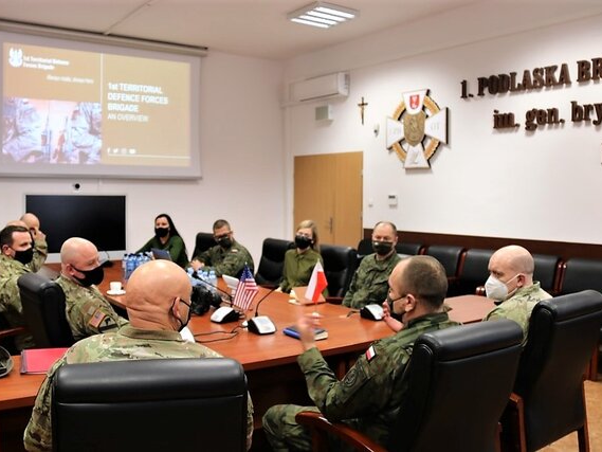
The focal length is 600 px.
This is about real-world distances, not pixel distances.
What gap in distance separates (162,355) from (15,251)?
9.08 ft

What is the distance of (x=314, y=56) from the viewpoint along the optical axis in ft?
27.0

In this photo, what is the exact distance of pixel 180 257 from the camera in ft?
20.1

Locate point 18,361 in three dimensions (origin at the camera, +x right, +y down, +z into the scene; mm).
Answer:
(-1160, 556, 2446)

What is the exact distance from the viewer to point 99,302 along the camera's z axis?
9.82 feet

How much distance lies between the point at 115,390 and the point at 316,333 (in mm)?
1646

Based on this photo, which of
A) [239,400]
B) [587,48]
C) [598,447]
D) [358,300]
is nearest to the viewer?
[239,400]

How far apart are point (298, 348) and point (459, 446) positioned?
949 mm

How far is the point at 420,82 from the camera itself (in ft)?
22.1

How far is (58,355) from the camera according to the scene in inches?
96.5

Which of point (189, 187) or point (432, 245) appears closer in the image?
point (432, 245)

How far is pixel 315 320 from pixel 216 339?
636 mm

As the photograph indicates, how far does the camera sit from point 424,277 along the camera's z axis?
210 cm

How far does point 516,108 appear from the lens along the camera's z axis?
5.82 m

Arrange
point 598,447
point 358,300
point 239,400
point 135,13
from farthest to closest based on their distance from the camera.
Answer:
1. point 135,13
2. point 358,300
3. point 598,447
4. point 239,400

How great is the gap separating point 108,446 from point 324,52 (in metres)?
7.24

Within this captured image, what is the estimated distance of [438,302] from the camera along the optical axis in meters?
2.12

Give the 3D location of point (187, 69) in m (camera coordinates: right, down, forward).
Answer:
(-1.52, -2.10, 7.99)

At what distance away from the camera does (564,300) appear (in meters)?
2.48

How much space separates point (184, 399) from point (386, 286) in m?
2.96

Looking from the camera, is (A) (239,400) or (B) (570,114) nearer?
(A) (239,400)

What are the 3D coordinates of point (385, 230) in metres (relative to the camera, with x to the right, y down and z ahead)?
(0.62, 0.03, 4.39)
